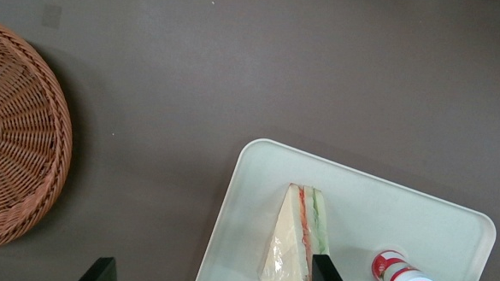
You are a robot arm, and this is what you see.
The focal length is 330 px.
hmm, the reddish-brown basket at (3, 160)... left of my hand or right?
left

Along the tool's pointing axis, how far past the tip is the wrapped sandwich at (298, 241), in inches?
8.5in

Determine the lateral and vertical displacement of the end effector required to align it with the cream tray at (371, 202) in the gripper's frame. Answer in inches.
7.9in right; 3.4in down

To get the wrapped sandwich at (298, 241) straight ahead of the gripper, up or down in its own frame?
down

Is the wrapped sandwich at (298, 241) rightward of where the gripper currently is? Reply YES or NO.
YES

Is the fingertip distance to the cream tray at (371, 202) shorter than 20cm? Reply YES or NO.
NO

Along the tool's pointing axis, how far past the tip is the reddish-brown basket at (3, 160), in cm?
27.5cm

